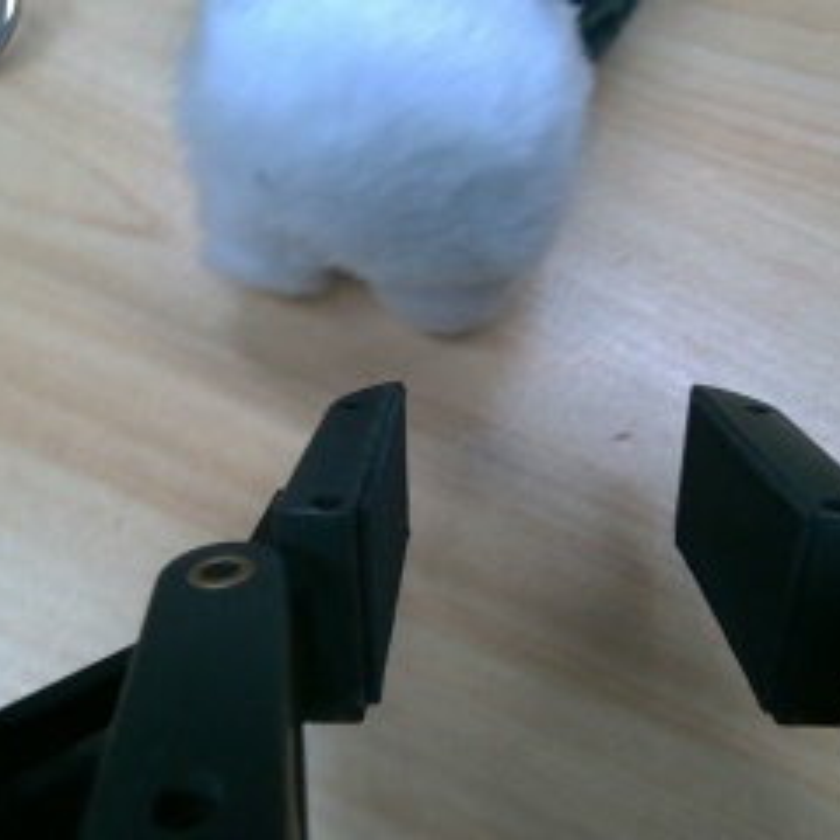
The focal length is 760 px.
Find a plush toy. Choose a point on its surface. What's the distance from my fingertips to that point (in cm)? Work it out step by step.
Where the fingertips would meet: at (541, 464), depth ≈ 11.2 cm
Plush toy: at (383, 113), depth ≈ 8.3 cm
Ahead = object depth − fingertip depth = 8.3 − 11.2 = -2.9 cm
Right of the fingertips ≈ -2.0 cm
Down from the fingertips ≈ -4.0 cm
Total distance = √(ahead² + right² + down²) = √((-2.9)² + (-2.0)² + (-4.0)²) = 5.3 cm
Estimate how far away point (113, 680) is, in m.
0.064
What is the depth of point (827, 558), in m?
0.071
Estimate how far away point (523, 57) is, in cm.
8.7
